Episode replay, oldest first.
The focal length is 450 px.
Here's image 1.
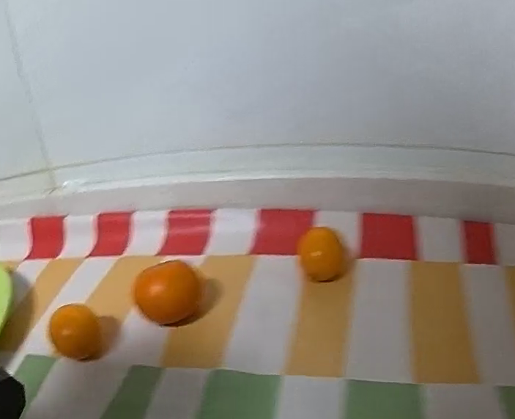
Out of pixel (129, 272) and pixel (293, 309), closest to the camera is pixel (293, 309).
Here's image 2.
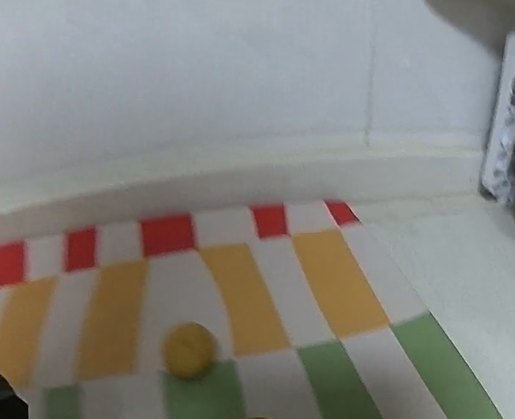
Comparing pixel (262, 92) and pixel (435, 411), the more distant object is pixel (262, 92).
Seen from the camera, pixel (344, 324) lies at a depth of 25 cm.
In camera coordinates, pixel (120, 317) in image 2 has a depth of 27 cm.
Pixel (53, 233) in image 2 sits 33 cm from the camera.
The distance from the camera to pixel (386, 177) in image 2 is 39 cm.
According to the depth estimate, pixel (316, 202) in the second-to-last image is 33 cm from the camera.
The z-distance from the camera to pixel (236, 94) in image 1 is 32 cm.
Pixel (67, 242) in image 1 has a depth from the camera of 36 cm.
